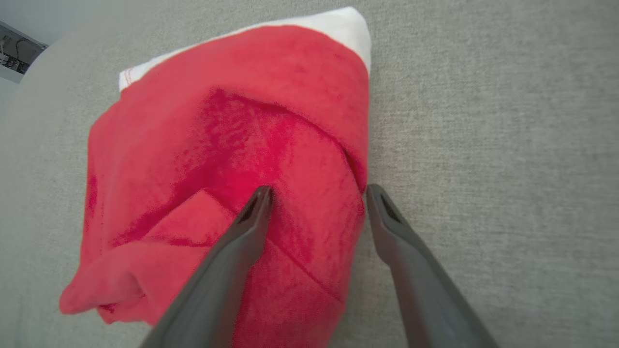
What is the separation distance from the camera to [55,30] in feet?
2.432

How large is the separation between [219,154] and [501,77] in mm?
134

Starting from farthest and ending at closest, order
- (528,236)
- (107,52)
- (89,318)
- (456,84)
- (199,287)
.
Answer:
1. (107,52)
2. (89,318)
3. (456,84)
4. (528,236)
5. (199,287)

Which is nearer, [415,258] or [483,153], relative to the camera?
[415,258]

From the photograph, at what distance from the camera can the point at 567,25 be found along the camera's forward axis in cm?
10.5

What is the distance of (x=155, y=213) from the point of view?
11.0 centimetres

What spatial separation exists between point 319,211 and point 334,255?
1.8 centimetres

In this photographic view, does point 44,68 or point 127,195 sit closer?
point 127,195

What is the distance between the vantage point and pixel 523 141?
3.92 inches

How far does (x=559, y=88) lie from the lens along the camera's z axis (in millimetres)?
100

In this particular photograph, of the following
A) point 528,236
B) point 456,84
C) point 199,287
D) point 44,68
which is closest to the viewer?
point 199,287

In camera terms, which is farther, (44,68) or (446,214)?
(44,68)

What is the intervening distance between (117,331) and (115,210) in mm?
101

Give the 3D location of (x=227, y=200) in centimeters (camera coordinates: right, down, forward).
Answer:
(-3.6, 1.2, 10.8)

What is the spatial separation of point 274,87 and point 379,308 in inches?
3.98

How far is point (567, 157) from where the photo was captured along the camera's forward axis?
9.3 centimetres

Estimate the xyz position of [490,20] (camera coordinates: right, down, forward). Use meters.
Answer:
(0.093, -0.078, 0.118)

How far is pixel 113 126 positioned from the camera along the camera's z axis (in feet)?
0.418

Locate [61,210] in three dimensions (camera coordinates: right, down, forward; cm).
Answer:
(-21.8, 3.3, 20.3)

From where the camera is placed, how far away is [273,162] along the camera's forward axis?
103 millimetres

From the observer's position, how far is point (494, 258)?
9.3 centimetres

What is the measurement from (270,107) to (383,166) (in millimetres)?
60

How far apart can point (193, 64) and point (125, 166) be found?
2.19 inches
